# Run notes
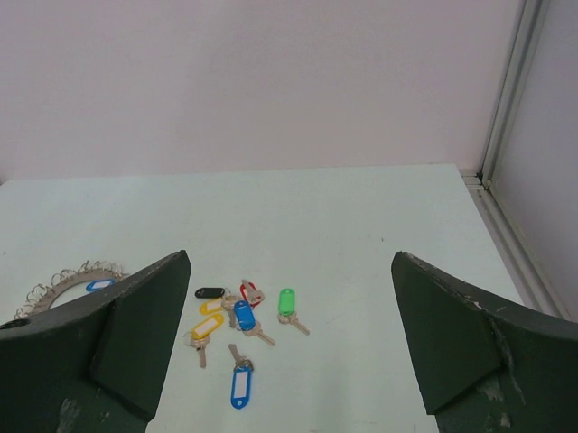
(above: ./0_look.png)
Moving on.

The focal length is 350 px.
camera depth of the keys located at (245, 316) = 48.5cm.
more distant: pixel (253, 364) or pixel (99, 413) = Pixel (253, 364).
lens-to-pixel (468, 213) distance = 61.1cm.
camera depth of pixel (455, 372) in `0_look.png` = 9.3cm.
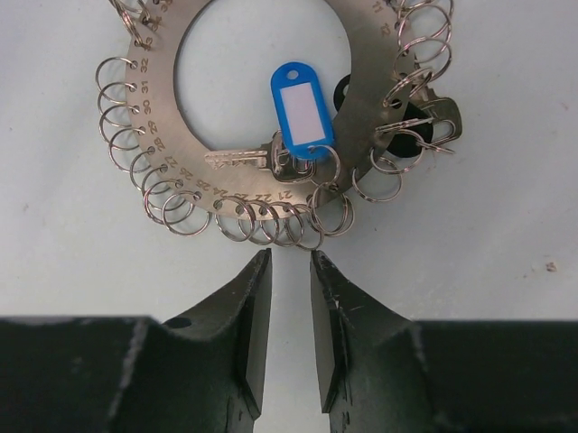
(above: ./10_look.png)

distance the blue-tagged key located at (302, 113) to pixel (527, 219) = 10.9cm.
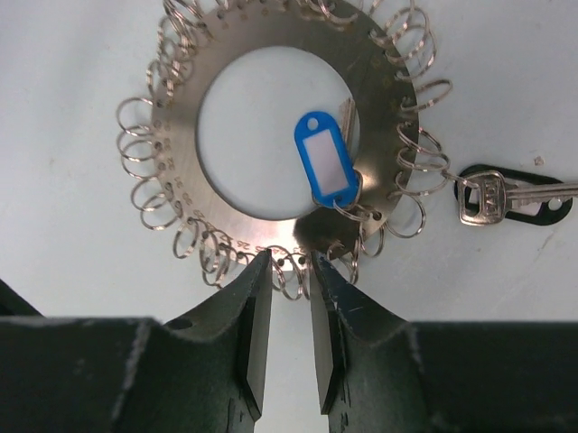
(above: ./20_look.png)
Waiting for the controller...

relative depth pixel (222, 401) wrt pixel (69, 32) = -13.4cm.
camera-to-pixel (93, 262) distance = 21.6cm.
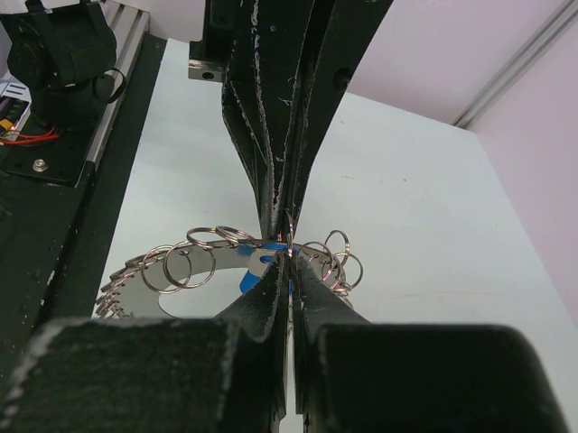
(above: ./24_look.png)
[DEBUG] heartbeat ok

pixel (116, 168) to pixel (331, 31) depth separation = 30.6cm.
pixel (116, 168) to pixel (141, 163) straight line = 3.0cm.
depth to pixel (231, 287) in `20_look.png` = 10.3cm.
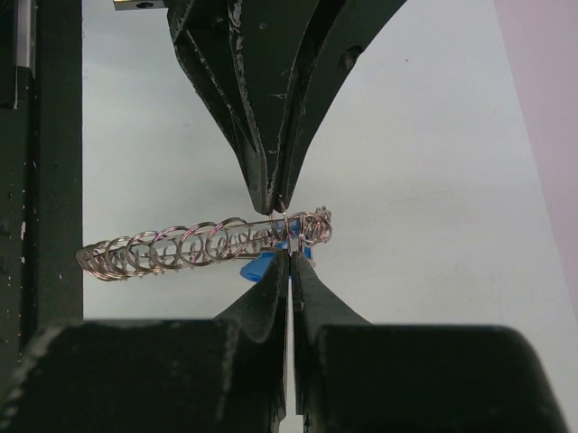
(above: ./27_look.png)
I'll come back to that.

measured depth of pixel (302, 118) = 12.2cm.
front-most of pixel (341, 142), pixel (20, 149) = Pixel (20, 149).
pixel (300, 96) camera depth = 11.6cm.
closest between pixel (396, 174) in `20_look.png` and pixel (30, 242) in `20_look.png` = Pixel (396, 174) in `20_look.png`.
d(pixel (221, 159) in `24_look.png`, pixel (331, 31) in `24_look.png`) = 38.4cm.
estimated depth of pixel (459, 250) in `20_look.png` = 16.7cm.
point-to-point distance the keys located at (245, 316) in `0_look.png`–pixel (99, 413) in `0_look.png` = 41.2cm.
